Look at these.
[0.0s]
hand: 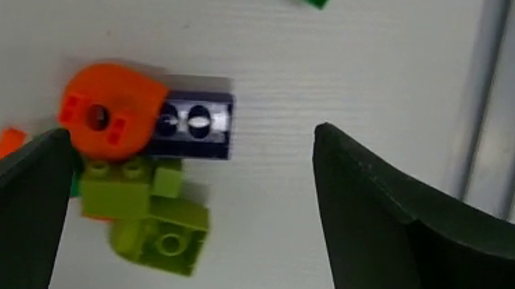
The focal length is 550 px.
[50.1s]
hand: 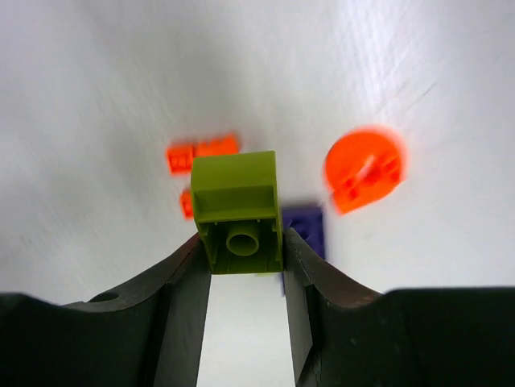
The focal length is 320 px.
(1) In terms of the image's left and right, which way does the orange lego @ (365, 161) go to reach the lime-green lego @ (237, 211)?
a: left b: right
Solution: a
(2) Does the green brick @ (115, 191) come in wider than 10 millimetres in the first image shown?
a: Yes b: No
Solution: a
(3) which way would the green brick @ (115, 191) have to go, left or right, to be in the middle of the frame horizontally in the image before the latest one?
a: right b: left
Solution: a
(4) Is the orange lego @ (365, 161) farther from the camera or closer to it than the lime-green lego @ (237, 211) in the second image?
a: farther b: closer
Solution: a
